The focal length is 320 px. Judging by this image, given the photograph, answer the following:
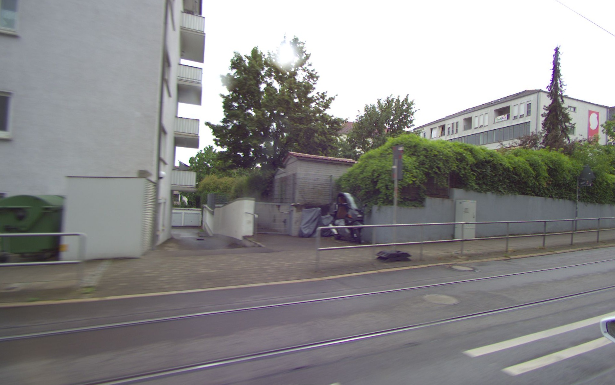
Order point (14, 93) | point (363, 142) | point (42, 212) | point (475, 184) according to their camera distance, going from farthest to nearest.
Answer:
point (363, 142), point (475, 184), point (14, 93), point (42, 212)

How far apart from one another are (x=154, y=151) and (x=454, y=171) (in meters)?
11.1

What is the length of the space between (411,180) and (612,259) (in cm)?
575

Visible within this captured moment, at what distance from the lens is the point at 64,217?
6994 millimetres

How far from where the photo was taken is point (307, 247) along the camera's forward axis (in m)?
8.86

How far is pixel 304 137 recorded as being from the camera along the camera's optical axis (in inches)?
774

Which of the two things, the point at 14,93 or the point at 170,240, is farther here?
the point at 170,240

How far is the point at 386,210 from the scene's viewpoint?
1067cm

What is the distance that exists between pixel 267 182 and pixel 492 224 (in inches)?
444

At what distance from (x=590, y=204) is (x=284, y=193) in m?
17.2

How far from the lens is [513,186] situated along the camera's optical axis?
14033 millimetres

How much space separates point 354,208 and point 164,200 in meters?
9.69

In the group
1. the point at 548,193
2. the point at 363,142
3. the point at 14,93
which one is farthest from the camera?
the point at 363,142

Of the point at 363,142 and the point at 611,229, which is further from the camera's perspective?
the point at 363,142

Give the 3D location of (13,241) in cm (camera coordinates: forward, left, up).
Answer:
(682, 640, -96)

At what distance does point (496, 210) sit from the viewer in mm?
13354

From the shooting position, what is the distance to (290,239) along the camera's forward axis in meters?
10.4

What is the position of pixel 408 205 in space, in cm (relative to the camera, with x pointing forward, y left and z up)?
(1104, -346, -35)

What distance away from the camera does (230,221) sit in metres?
15.4

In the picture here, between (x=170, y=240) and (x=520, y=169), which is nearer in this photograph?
(x=170, y=240)

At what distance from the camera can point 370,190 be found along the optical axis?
1193 centimetres

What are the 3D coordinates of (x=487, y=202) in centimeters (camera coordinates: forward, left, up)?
(1310, -739, -33)

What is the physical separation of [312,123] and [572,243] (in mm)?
13284
